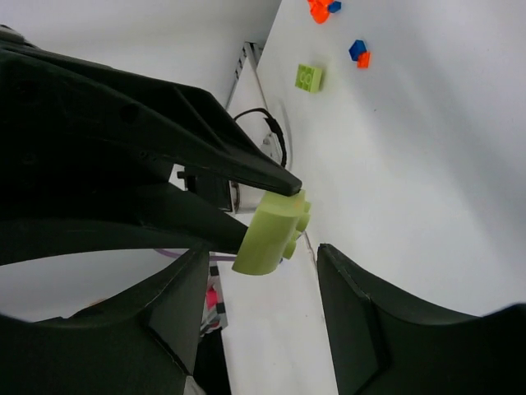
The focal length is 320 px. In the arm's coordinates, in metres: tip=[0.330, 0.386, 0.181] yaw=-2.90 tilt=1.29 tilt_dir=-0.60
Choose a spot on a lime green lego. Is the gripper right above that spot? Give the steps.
Lime green lego: pixel (282, 217)
Spot straight below the gripper: (512, 225)
Offset right in the picture ≈ 0.017 m (as if seen from straight overhead; perspective puts the point's pixel left of the landing spot)
Offset up in the picture ≈ 0.015 m
Picture right, in the arm's axes = (cos(yaw), sin(yaw)) = (cos(-2.90), sin(-2.90)) = (-0.971, -0.239)
Picture up, in the arm's axes = (-sin(yaw), cos(yaw)) = (0.239, -0.971)
Move = offset right × picture right + offset up × picture up = 0.017 × (-0.971, -0.239) + 0.015 × (0.239, -0.971) = (-0.013, -0.019) m
Goal = tip + move = (0.330, 0.386) + (-0.013, -0.019) = (0.317, 0.367) m
Distance to move = √((-0.013)² + (-0.019)²) = 0.023 m
Lined up (within 0.02 m)? 0.023 ≥ 0.02, so no
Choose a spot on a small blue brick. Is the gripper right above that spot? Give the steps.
Small blue brick: pixel (358, 48)
Spot straight below the gripper: (512, 225)
Offset right in the picture ≈ -0.153 m
Offset up in the picture ≈ 0.177 m
Picture right, in the arm's axes = (cos(yaw), sin(yaw)) = (cos(-2.90), sin(-2.90)) = (-0.971, -0.239)
Picture up, in the arm's axes = (-sin(yaw), cos(yaw)) = (0.239, -0.971)
Move = offset right × picture right + offset up × picture up = -0.153 × (-0.971, -0.239) + 0.177 × (0.239, -0.971) = (0.191, -0.135) m
Goal = tip + move = (0.330, 0.386) + (0.191, -0.135) = (0.521, 0.251) m
Distance to move = √(0.191² + (-0.135)²) = 0.234 m
Lined up (within 0.02 m)? 0.234 ≥ 0.02, so no
